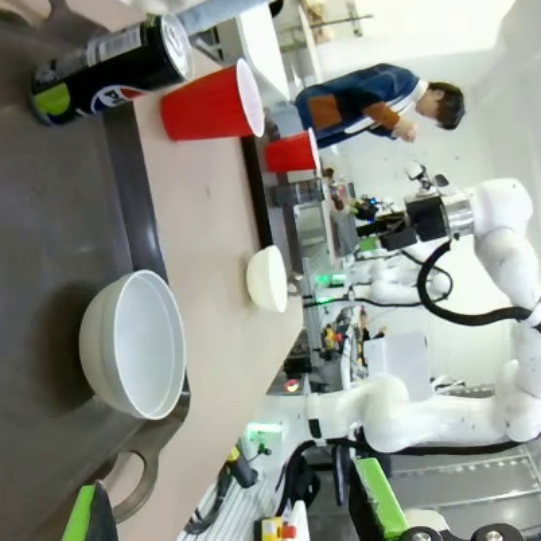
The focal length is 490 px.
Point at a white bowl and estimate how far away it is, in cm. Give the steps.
Pixel: (267, 269)
Opposite edges: (267, 248), (267, 310)
Size in the image = 310 - 248 = 62 px
Actual size: about 10.2 cm
Distance = focal length * actual size / size in the image = 490 * 10.2 / 62 = 80.6 cm
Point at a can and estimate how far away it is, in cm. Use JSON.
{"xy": [144, 58], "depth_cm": 29.0}
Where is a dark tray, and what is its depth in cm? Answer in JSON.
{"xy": [15, 215], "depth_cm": 30.4}
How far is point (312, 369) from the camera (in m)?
2.982
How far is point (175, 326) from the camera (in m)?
0.413
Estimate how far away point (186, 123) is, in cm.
56.3
